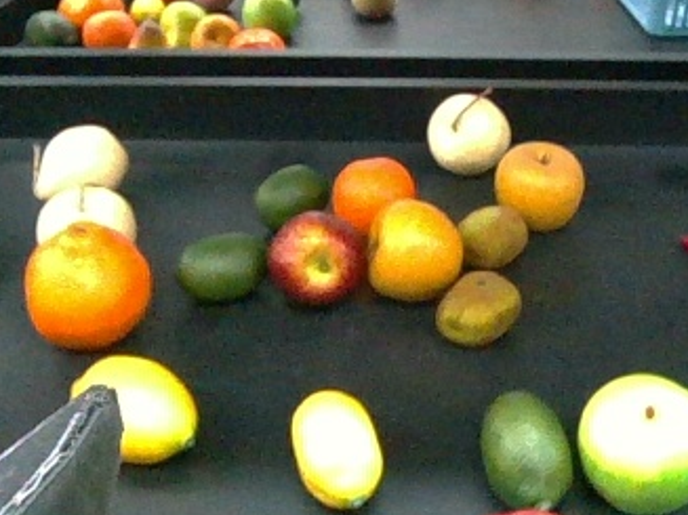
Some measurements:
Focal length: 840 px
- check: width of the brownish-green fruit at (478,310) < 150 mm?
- yes
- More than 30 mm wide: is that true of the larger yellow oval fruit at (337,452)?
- yes
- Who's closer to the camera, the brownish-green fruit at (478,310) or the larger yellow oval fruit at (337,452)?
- the larger yellow oval fruit
